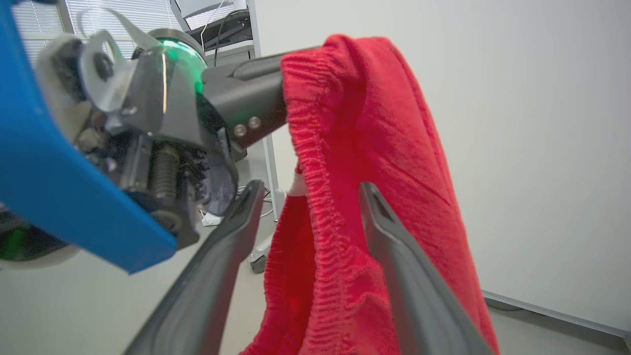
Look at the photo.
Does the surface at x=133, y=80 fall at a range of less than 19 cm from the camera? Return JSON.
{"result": true}
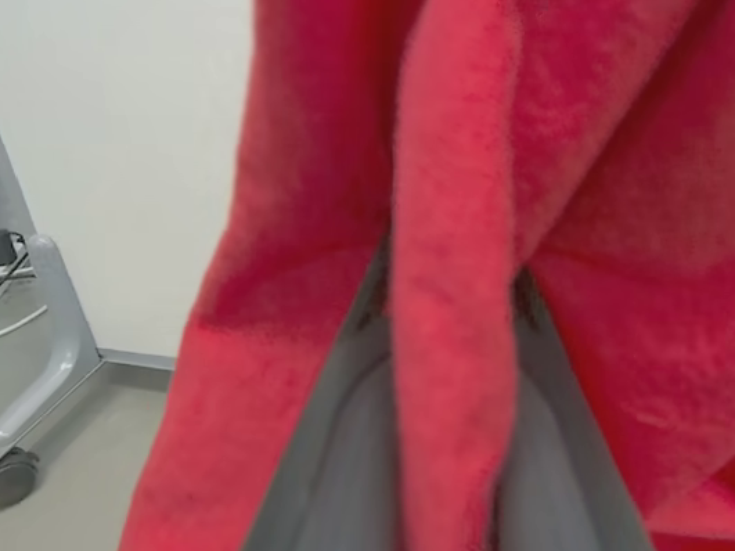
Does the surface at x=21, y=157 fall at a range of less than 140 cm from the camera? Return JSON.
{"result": true}
